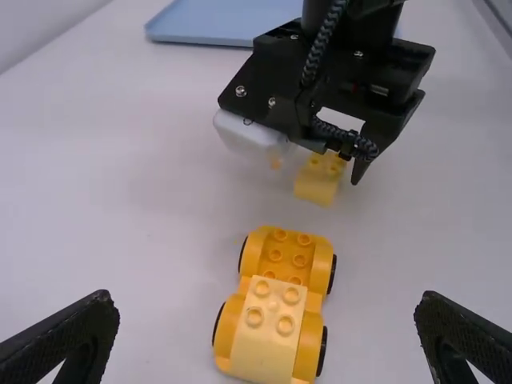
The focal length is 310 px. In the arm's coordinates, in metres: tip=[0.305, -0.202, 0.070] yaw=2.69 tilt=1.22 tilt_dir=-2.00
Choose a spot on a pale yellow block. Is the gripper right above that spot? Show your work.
Pale yellow block: at (266, 345)
Going straight down, the gripper lands at: (275, 374)
Offset right in the image ≈ -0.004 m
Offset up in the image ≈ 0.011 m
Image right, in the arm's axes = (cos(yaw), sin(yaw)) = (cos(2.69), sin(2.69)) = (-0.900, 0.436)
Image up, in the arm's axes = (-sin(yaw), cos(yaw)) = (-0.436, -0.900)
Move = offset right * image right + offset up * image up = -0.004 * (-0.900, 0.436) + 0.011 * (-0.436, -0.900) = (-0.001, -0.012) m
New position = tip + move = (0.305, -0.202) + (-0.001, -0.012) = (0.304, -0.214) m
Length of the move = sqrt((-0.001)^2 + (-0.012)^2) = 0.012 m
Lined up (within 0.02 m)? 0.012 < 0.02, so yes
